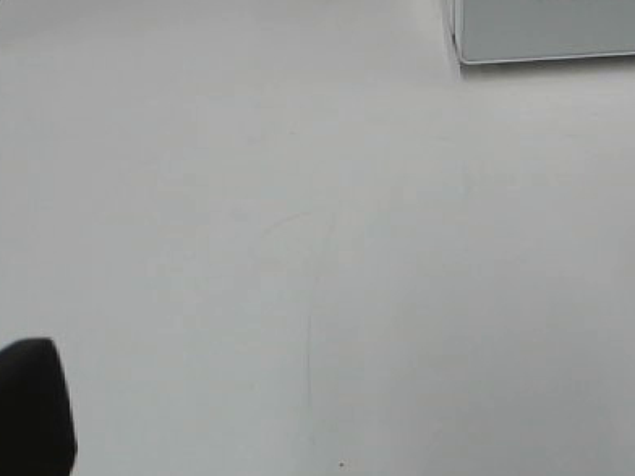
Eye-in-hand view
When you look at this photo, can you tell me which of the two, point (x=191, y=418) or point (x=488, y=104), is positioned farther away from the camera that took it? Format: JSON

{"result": "point (x=488, y=104)"}

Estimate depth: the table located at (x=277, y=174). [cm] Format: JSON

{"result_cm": 49.8}

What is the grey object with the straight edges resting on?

It appears to rest on the pale surface.

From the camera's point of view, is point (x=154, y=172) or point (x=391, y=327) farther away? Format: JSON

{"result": "point (x=154, y=172)"}

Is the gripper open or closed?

That cannot be determined, as only one dark shape, possibly part of the gripper, is visible at the edge of the photo.

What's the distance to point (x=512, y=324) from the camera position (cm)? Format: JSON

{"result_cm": 41.3}

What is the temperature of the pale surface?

The photo cannot show that.

